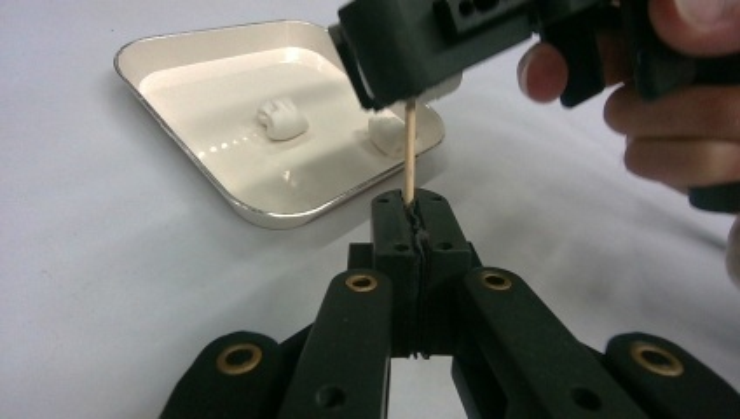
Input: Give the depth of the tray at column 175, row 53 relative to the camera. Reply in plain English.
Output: Relative to the camera, the tray at column 175, row 53 sits at a depth of 22.8 cm.
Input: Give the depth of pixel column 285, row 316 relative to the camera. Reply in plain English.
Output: Relative to the camera, pixel column 285, row 316 sits at a depth of 15.4 cm.
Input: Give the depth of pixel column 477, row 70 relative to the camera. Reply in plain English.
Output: Relative to the camera, pixel column 477, row 70 sits at a depth of 35.7 cm.
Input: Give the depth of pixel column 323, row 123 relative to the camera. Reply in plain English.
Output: Relative to the camera, pixel column 323, row 123 sits at a depth of 24.0 cm.
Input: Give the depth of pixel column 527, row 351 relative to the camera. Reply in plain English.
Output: Relative to the camera, pixel column 527, row 351 sits at a depth of 5.5 cm.
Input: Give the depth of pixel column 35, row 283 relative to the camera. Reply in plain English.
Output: Relative to the camera, pixel column 35, row 283 sits at a depth of 13.6 cm.
